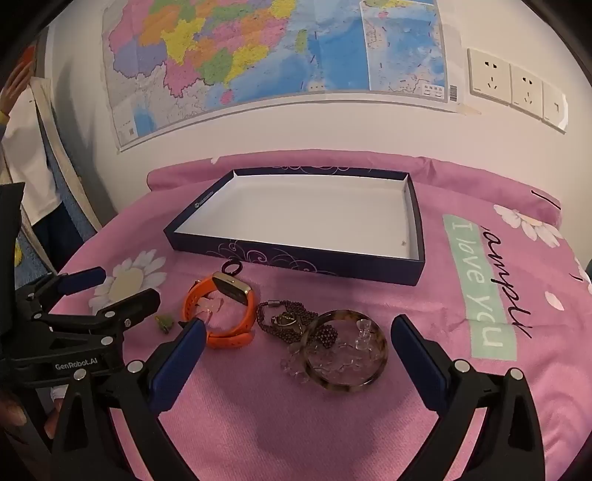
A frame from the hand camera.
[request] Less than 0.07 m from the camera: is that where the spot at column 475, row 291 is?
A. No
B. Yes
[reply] A
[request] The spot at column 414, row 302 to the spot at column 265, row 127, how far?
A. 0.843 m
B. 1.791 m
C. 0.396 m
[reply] C
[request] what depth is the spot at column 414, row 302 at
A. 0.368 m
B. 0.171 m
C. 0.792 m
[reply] B
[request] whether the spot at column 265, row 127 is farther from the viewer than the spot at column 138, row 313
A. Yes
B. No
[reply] A
